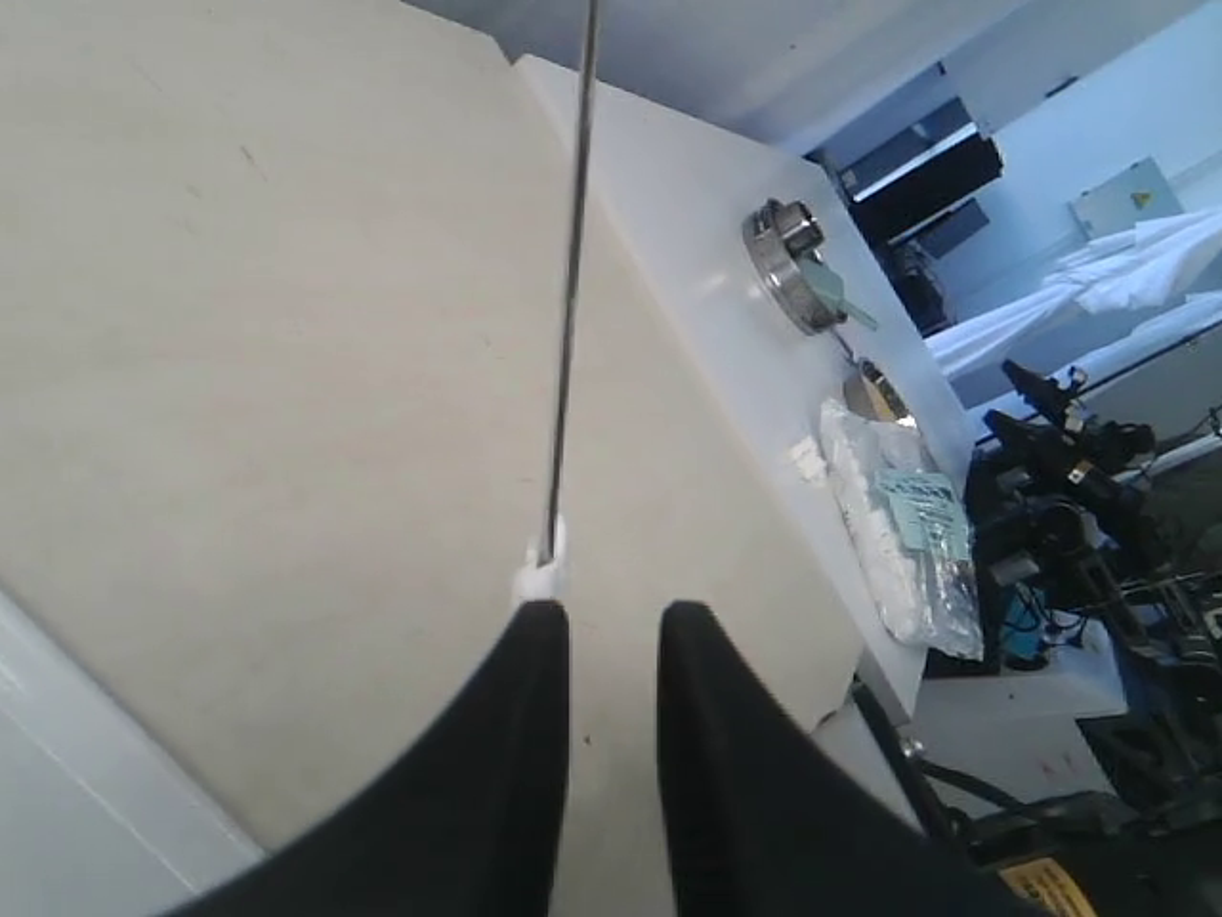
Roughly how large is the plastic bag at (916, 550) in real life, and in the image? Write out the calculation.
Actual span: about 27.2 cm
Opposite edges: (869, 421), (956, 656)
Span in the image = sqrt((956 - 869)^2 + (656 - 421)^2) = 251 px
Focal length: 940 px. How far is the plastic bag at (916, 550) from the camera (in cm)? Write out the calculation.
Distance = focal length * actual span / span in the image = 940 * 27.2 / 251 = 101.9 cm
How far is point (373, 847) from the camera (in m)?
0.07
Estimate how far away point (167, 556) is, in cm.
35.2
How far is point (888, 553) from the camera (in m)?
0.97
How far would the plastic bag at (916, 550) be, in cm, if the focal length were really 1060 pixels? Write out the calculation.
Distance = focal length * actual span / span in the image = 1060 * 27.2 / 251 = 114.9 cm
